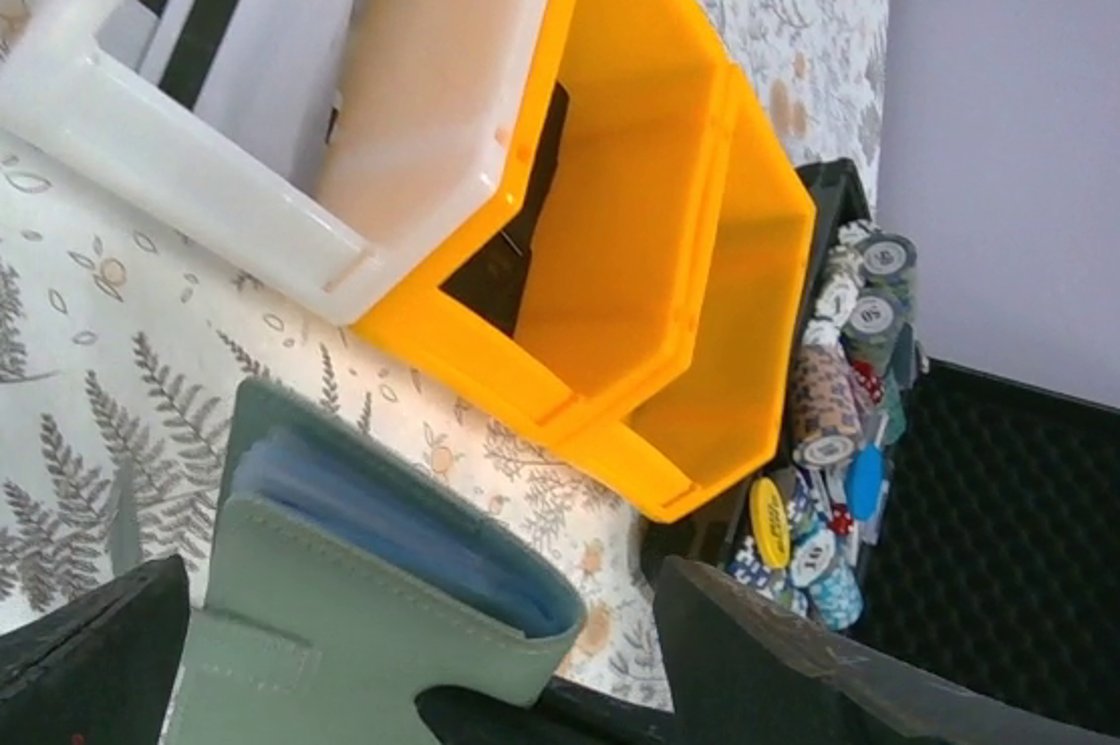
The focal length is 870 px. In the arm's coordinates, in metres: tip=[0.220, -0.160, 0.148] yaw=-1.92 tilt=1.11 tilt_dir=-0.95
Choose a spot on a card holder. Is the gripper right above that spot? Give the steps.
Card holder: at (331, 633)
Going straight down, the gripper lands at: (349, 567)
Offset right in the image: about 0.008 m (measured parallel to the ground, though from here the point appears left of the landing spot)
Offset up in the image: about -0.016 m
Image right, in the arm's axes = (cos(yaw), sin(yaw)) = (cos(-1.92), sin(-1.92)) = (-0.342, -0.940)
Image up, in the arm's axes = (-sin(yaw), cos(yaw)) = (0.940, -0.342)
Move = offset right * image right + offset up * image up = 0.008 * (-0.342, -0.940) + (-0.016) * (0.940, -0.342) = (-0.018, -0.002) m
New position = tip + move = (0.220, -0.160) + (-0.018, -0.002) = (0.202, -0.162) m
Length of the move = sqrt((-0.018)^2 + (-0.002)^2) = 0.018 m
Lined up (within 0.02 m)? 0.018 < 0.02, so yes
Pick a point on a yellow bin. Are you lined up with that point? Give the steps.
Yellow bin: at (597, 349)
Going straight down, the gripper lands at: (349, 567)
Offset right in the image: about 0.200 m
Offset up in the image: about 0.059 m
Image right, in the arm's axes = (cos(yaw), sin(yaw)) = (cos(-1.92), sin(-1.92)) = (-0.342, -0.940)
Image up, in the arm's axes = (-sin(yaw), cos(yaw)) = (0.940, -0.342)
Move = offset right * image right + offset up * image up = 0.200 * (-0.342, -0.940) + 0.059 * (0.940, -0.342) = (-0.013, -0.208) m
New position = tip + move = (0.220, -0.160) + (-0.013, -0.208) = (0.207, -0.368) m
Length of the move = sqrt((-0.013)^2 + (-0.208)^2) = 0.208 m
Lined up (within 0.02 m)? 0.208 >= 0.02, so no
